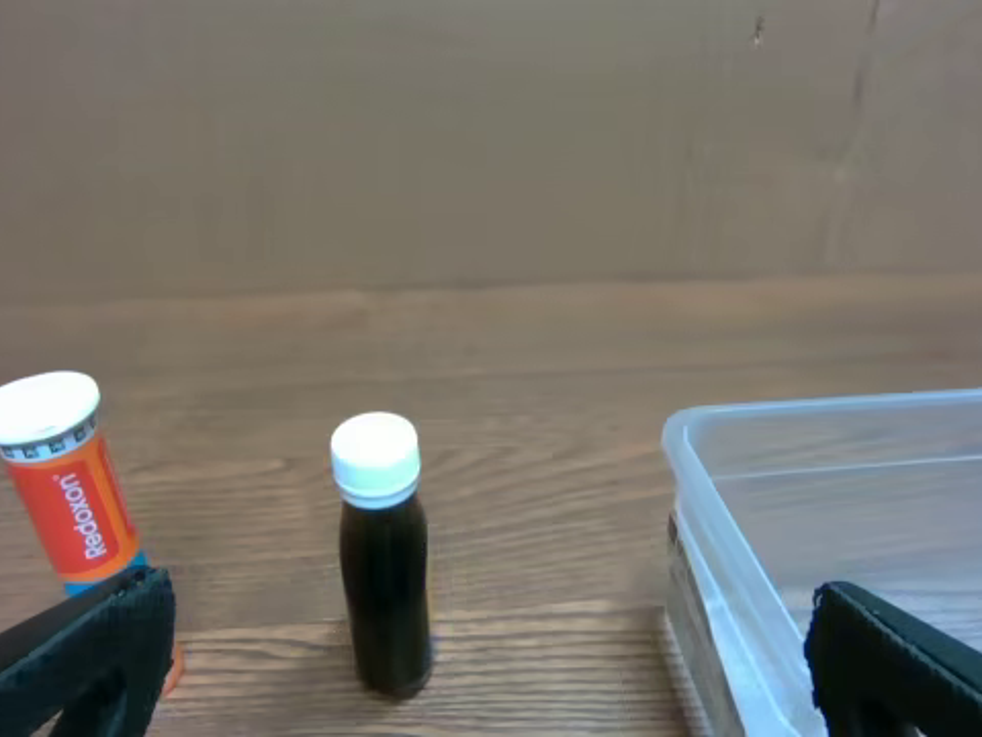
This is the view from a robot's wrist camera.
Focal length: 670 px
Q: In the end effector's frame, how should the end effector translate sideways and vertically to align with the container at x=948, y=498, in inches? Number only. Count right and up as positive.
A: (8.1, -4.4)
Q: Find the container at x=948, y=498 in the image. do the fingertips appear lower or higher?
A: lower
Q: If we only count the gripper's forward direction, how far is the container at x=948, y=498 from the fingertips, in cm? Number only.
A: 17.2
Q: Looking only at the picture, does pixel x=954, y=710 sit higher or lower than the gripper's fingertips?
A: lower
